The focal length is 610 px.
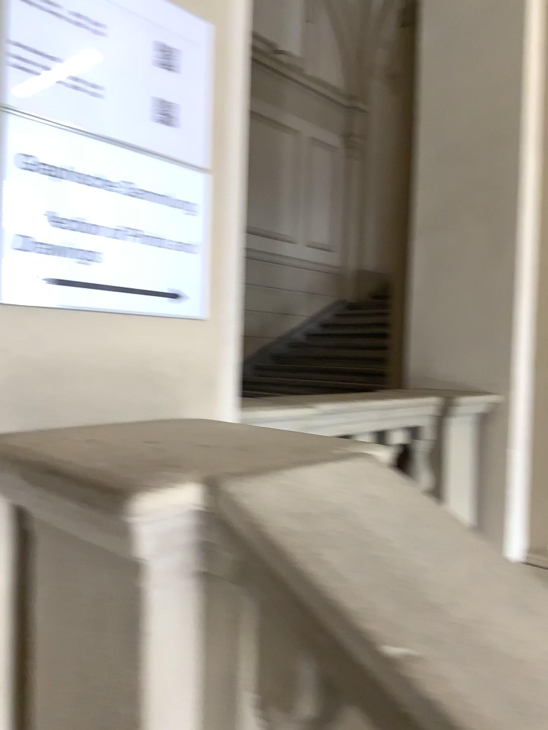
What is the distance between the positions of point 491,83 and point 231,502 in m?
2.94

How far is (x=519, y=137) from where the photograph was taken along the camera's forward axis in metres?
2.85

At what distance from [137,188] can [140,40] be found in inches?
12.0

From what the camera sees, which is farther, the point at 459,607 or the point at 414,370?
the point at 414,370

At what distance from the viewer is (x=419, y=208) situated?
2.99 meters

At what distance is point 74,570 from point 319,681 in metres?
0.34

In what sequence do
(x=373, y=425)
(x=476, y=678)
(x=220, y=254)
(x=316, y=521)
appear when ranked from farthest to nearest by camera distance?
(x=373, y=425) → (x=220, y=254) → (x=316, y=521) → (x=476, y=678)

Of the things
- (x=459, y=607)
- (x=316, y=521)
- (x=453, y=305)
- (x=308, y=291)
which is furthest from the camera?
(x=453, y=305)

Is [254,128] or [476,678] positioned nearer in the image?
[476,678]

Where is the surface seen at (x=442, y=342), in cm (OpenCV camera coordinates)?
(82, -7, 294)

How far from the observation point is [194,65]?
1363mm

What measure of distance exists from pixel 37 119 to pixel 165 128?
9.6 inches

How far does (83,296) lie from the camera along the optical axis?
3.56 ft

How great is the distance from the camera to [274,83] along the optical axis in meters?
1.30

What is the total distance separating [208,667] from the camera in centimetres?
69

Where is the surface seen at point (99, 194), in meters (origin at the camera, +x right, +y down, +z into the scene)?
(-0.31, -0.29, 1.08)

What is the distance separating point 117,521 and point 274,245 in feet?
2.59

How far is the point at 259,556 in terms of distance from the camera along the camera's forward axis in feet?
1.91

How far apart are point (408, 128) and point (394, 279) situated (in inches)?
29.8

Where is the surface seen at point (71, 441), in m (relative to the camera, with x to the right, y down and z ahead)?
(-0.26, 0.11, 0.78)

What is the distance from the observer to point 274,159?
4.27ft

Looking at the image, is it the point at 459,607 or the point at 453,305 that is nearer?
the point at 459,607

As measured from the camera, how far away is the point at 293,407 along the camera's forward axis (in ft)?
5.38
